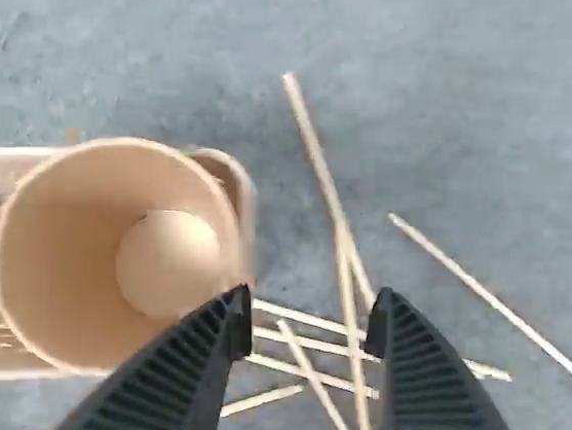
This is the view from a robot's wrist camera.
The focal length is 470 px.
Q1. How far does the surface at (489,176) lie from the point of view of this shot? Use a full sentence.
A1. In this image, the depth of the surface at (489,176) is roughly 33.7 cm.

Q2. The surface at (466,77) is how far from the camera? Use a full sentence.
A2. The surface at (466,77) lies at roughly 34.4 cm from the camera.

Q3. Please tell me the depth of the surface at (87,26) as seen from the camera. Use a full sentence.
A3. Measured from the camera, the surface at (87,26) is 32.5 cm away.

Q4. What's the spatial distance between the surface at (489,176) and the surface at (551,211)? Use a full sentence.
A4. The actual distance between the surface at (489,176) and the surface at (551,211) is close to 5.1 cm.

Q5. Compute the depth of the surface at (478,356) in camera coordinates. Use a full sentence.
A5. The image puts the surface at (478,356) at a depth of 32.0 cm.

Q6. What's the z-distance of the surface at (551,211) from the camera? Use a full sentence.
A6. The image puts the surface at (551,211) at a depth of 33.8 cm.

